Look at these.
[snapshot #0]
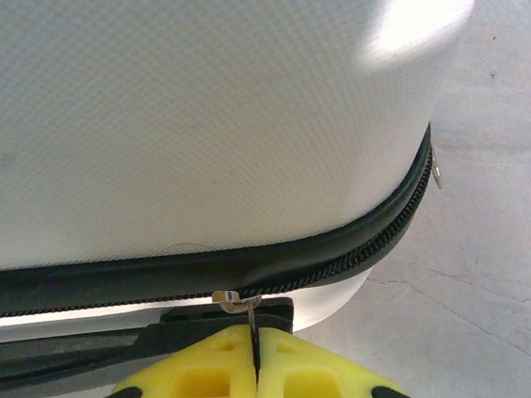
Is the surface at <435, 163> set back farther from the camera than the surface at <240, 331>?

yes

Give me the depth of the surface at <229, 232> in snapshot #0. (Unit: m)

Somewhere near 0.090 m.

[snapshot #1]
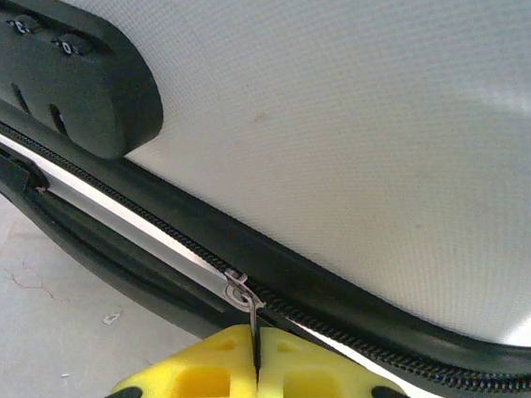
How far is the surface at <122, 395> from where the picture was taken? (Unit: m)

Estimated at 0.060 m.

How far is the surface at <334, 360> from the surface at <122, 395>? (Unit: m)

About 0.040 m.

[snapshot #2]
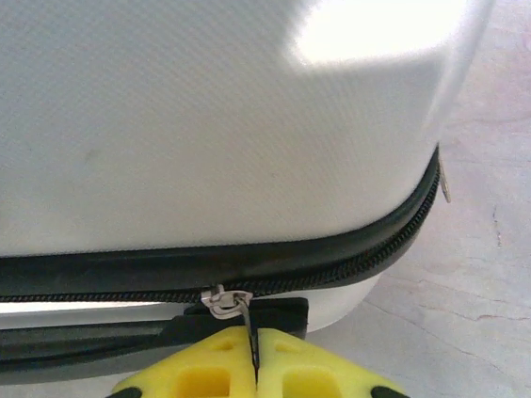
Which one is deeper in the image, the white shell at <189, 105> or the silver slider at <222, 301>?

It would be the silver slider.

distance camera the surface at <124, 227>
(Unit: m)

Somewhere near 0.086 m.

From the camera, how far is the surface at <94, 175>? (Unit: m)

It's 0.075 m away.

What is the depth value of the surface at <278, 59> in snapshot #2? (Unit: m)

Estimated at 0.063 m.

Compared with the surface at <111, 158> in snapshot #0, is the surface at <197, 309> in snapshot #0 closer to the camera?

no

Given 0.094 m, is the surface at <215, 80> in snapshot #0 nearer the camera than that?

yes

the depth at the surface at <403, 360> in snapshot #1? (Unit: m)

That's 0.083 m.

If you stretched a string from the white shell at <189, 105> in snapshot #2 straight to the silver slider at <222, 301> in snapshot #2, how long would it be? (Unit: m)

Roughly 0.054 m in a straight line.

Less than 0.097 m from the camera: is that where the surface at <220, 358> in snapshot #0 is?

yes

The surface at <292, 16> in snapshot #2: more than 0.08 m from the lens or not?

no

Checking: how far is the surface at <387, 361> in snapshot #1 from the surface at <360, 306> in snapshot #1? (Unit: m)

The distance is about 0.015 m.

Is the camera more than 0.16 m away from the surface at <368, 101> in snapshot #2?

no

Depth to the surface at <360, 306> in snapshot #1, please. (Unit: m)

Roughly 0.082 m from the viewpoint.

